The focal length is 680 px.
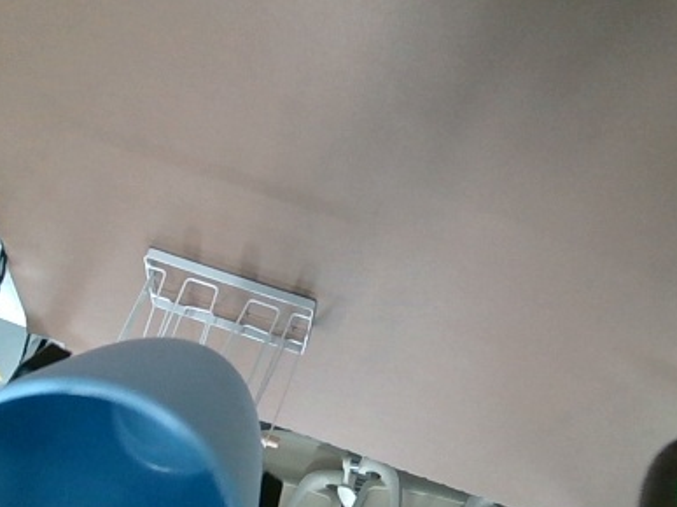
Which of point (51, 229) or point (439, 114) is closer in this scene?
point (439, 114)

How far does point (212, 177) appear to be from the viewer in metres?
0.67

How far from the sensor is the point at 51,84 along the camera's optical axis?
0.63 m

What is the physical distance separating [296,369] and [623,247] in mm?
528

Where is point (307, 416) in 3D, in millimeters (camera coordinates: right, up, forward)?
(-53, -277, 1127)

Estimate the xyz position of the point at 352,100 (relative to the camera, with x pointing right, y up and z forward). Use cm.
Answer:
(1.1, 11.9, 54.3)

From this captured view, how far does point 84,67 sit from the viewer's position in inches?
23.63

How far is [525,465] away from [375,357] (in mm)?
344

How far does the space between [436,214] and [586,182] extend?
136 mm

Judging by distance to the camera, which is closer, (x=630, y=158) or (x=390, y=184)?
(x=630, y=158)

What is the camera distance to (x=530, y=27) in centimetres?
45.0

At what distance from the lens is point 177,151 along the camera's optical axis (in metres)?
0.66

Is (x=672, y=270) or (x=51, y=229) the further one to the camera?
(x=51, y=229)

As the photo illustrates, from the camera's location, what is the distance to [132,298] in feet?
3.10

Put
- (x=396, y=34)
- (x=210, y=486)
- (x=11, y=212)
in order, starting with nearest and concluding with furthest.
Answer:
(x=210, y=486) < (x=396, y=34) < (x=11, y=212)

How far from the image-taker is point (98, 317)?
1.04 metres

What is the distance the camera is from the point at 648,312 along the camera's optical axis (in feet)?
2.12

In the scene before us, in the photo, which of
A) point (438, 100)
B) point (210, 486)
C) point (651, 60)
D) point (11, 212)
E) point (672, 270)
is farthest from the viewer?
point (11, 212)

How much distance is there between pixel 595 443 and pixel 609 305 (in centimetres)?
33.0

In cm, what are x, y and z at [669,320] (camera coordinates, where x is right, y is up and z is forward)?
(31.8, -6.5, 64.9)

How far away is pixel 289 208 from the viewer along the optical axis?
0.68 meters

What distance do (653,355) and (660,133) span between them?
0.31 metres

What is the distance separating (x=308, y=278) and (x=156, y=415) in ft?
2.04
